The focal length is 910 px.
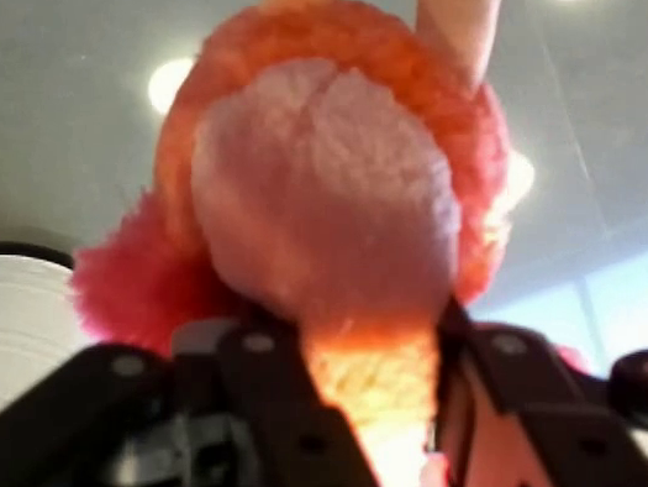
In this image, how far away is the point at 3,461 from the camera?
96 millimetres

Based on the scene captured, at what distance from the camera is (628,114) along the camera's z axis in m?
0.536

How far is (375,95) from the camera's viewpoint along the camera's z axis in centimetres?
15.8

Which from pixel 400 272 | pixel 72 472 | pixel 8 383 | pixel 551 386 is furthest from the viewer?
pixel 8 383

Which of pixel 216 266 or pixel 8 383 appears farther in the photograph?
pixel 8 383

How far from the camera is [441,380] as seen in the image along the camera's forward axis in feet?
0.477

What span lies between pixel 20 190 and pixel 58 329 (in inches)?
3.69

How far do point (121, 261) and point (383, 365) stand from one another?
0.171 feet

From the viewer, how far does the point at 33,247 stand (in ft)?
1.978

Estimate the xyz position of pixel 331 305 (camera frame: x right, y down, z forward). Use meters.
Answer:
(0.001, 0.010, 0.146)

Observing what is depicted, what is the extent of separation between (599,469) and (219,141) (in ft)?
0.267

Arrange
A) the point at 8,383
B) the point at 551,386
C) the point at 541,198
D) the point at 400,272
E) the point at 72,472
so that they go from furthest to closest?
1. the point at 541,198
2. the point at 8,383
3. the point at 400,272
4. the point at 551,386
5. the point at 72,472

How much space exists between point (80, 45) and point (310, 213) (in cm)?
37.6

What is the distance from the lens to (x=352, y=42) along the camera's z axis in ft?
0.530

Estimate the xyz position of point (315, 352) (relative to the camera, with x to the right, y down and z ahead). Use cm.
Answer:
(-0.2, 1.7, 14.6)

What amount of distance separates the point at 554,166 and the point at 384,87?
1.390 ft

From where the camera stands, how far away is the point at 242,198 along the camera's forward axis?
151mm

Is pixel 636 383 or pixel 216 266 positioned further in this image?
pixel 216 266

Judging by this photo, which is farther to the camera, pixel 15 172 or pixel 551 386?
pixel 15 172

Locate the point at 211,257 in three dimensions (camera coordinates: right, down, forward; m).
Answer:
(-0.020, 0.003, 0.159)

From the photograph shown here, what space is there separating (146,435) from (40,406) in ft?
0.048

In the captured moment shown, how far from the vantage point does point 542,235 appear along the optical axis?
60.7 centimetres

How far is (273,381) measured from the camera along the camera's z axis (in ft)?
0.390
